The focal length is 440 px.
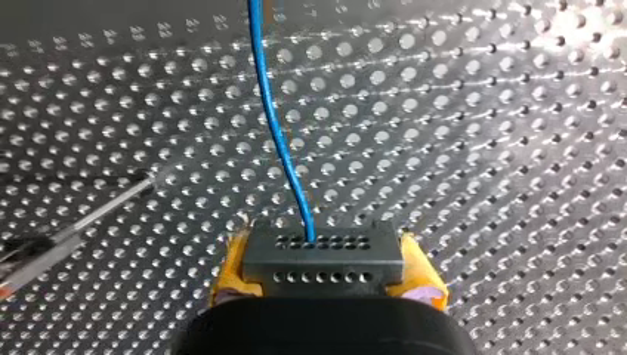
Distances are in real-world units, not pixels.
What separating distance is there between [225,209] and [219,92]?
0.290 ft

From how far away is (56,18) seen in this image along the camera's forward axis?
0.310 m

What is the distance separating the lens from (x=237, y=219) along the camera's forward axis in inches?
13.51

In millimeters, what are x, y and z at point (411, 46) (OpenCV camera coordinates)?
(61, -91, 283)

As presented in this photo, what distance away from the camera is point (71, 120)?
13.20 inches

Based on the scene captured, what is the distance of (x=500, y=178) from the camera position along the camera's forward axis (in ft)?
1.000

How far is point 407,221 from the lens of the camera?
1.064 feet

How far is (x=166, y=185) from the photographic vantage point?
0.342 m

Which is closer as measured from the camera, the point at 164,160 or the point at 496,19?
the point at 496,19

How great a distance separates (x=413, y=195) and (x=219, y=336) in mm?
257

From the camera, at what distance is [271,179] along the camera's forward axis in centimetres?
32.8

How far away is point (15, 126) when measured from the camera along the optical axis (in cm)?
34.3

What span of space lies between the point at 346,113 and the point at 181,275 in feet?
0.629

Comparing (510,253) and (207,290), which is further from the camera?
(207,290)

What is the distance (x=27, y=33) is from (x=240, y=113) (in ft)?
0.531

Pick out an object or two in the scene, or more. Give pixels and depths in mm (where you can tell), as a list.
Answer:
- blue cable (277, 133)
- dark grey connector (323, 252): 117 mm

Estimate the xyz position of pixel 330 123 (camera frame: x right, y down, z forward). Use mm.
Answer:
(10, -46, 308)

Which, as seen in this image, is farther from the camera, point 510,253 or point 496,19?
point 510,253
